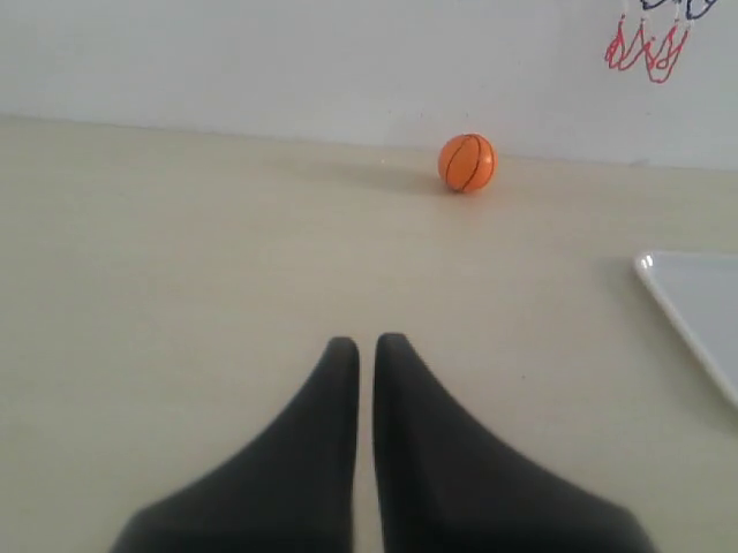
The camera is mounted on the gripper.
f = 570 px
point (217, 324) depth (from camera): 399 mm
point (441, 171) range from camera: 585 mm
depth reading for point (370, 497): 297 mm
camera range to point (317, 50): 621 mm
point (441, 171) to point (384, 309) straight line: 212 mm
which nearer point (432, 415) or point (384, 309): point (432, 415)
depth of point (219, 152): 638 mm
